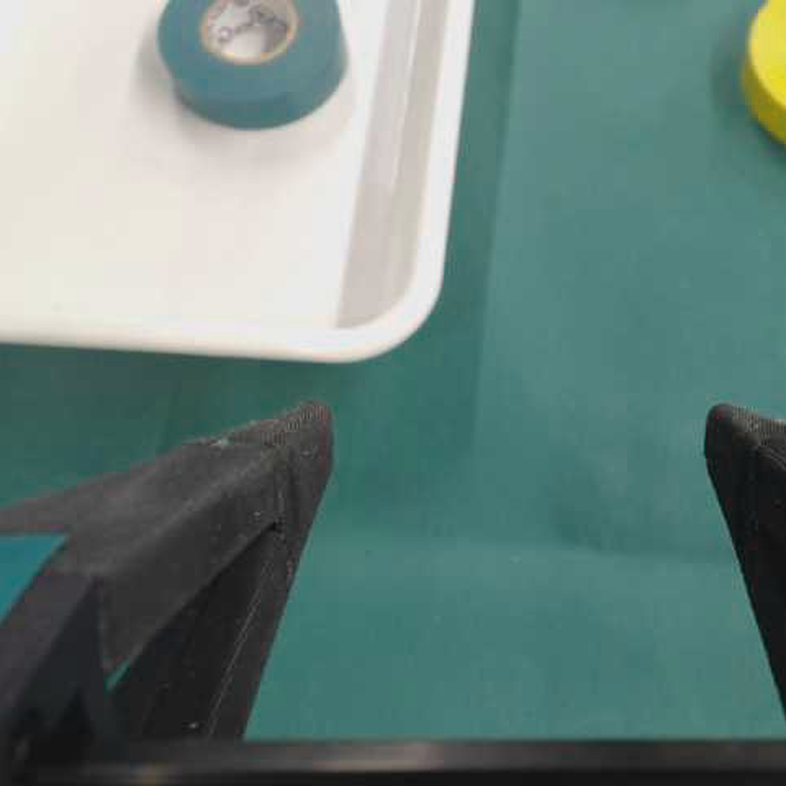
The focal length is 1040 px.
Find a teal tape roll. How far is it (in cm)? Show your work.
Position in the image: (254, 64)
Edges: (166, 63), (346, 63)
Apparent span = 346 - 166 = 180 px
Real span ~ 6.8 cm
Distance from the camera = focal length * real span / apparent span = 1040 * 6.8 / 180 = 39.3 cm
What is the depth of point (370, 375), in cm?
36.5
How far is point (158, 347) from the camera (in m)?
0.329
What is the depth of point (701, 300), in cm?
37.6
